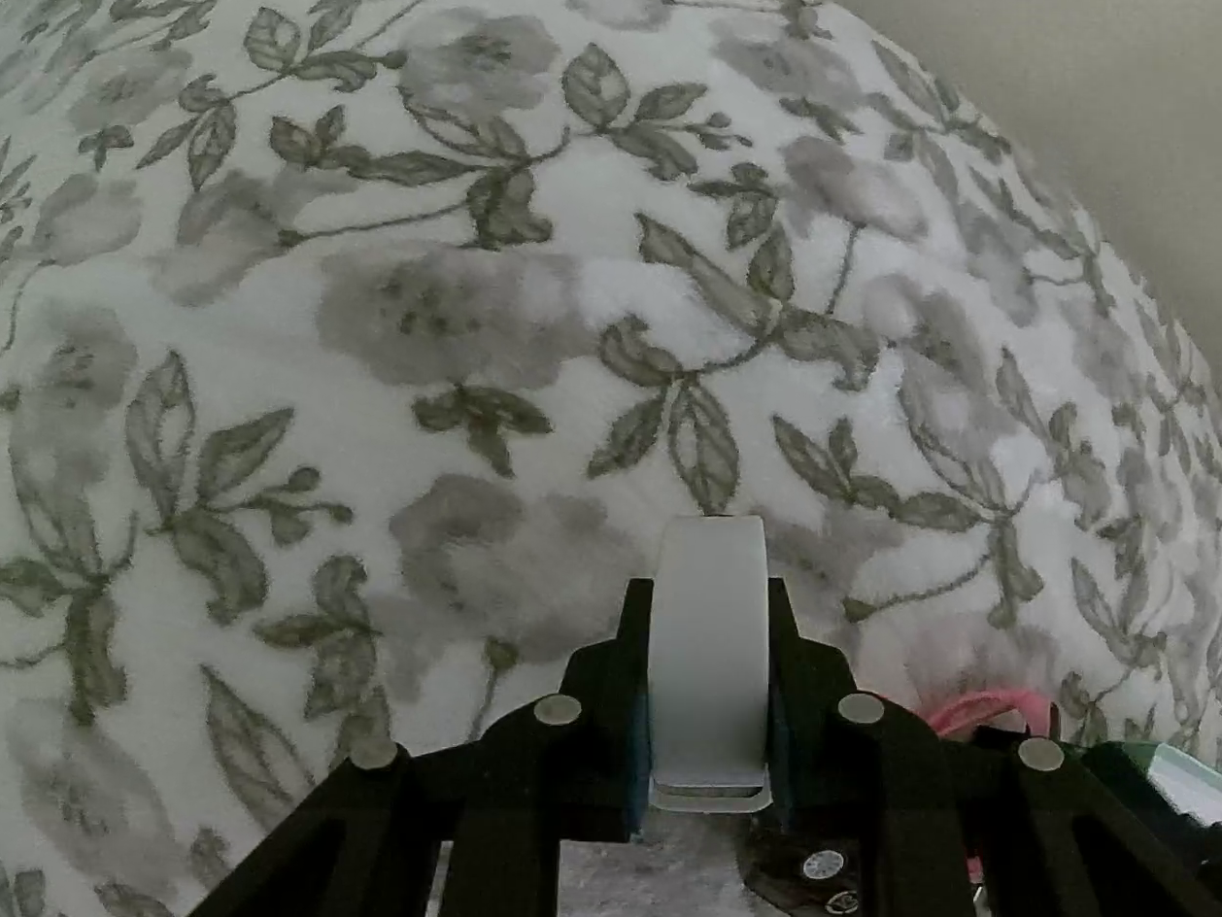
How wide is the white wristband, so I know how far to open the claw (m)? Return JSON.
=> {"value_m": 0.019}
Give the depth of the white wristband relative to the camera. Use m. Return JSON.
=> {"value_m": 0.091}
